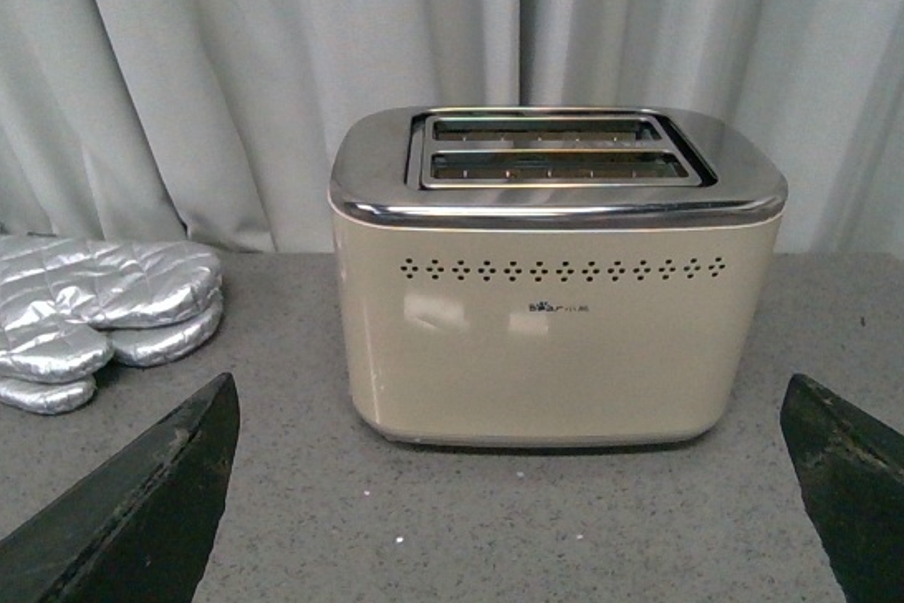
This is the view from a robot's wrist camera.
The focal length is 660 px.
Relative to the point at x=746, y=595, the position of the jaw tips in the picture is higher.
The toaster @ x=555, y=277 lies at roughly 0.337 m from the camera.
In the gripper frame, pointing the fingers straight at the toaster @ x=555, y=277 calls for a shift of 0.048 m to the right and 0.114 m down.
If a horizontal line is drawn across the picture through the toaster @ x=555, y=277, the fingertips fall below it.
